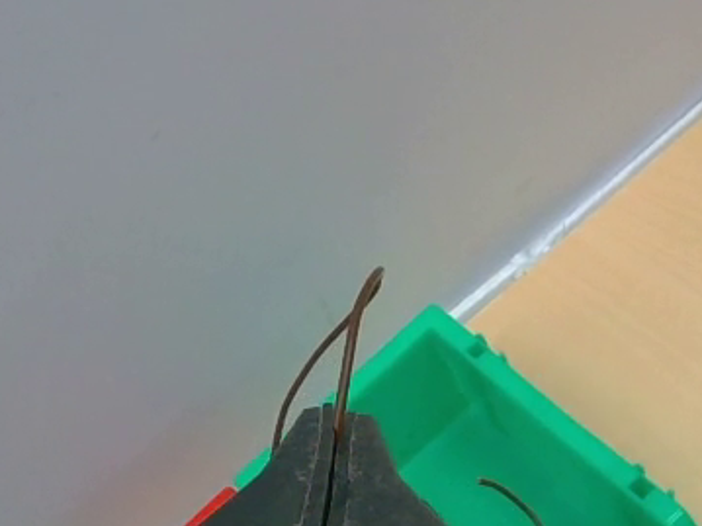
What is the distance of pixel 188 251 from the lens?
0.31 m

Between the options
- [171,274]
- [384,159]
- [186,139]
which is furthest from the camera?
[384,159]

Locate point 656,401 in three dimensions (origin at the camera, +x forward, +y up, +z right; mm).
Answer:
(359, -67, 147)

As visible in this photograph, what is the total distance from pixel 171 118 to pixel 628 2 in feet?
0.77

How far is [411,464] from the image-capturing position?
38.1 centimetres

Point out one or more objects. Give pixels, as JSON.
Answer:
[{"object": "brown wire", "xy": [352, 331]}]

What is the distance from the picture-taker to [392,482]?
0.10 metres

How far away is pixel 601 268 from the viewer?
1.359 feet

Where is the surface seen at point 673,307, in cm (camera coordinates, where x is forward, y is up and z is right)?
(38.4, -2.3, 16.4)

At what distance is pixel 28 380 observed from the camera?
0.30m

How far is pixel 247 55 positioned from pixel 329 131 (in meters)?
0.05

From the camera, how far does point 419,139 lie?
352 millimetres

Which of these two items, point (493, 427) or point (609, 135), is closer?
point (493, 427)

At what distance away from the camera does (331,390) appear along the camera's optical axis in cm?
40.8

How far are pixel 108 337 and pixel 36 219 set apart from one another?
0.06m

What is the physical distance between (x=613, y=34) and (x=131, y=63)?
0.24m

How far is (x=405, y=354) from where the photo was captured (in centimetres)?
33.5

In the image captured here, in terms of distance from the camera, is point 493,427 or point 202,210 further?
point 493,427
